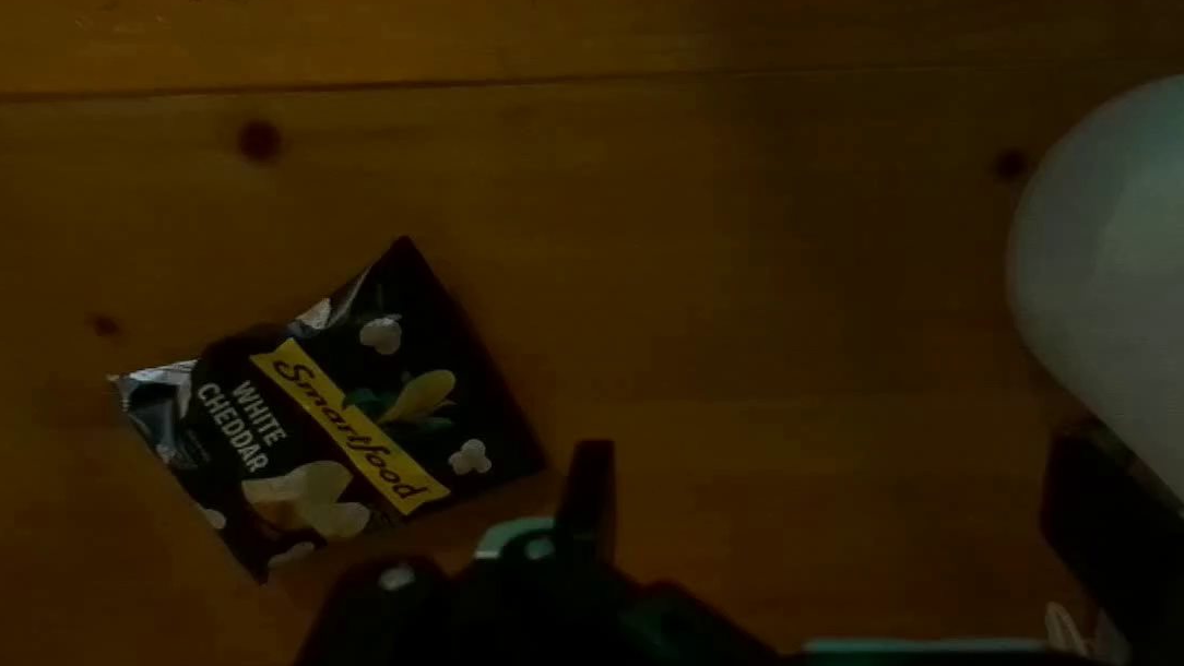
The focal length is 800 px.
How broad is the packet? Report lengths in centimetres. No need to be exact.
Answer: 14
